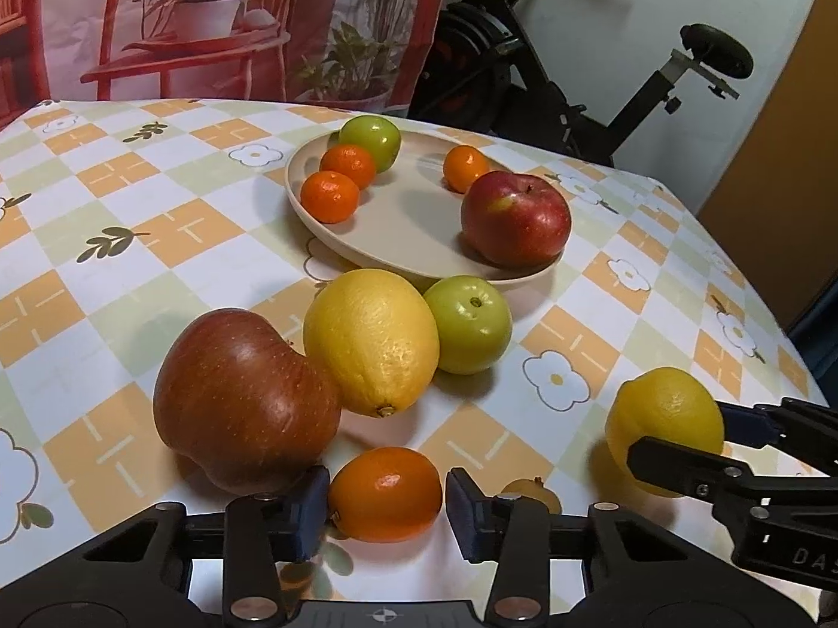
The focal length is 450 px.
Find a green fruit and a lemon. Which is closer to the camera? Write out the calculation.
Green fruit: pixel (469, 332), depth ≈ 19.7 cm
Lemon: pixel (371, 341), depth ≈ 16.5 cm
Depths: 16.5 < 19.7
Closer: lemon
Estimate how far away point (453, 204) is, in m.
0.32
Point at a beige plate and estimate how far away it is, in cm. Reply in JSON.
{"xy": [395, 249], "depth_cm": 27.3}
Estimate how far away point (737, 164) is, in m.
0.59
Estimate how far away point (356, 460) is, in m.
0.15
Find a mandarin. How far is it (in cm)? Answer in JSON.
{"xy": [386, 494], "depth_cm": 14.0}
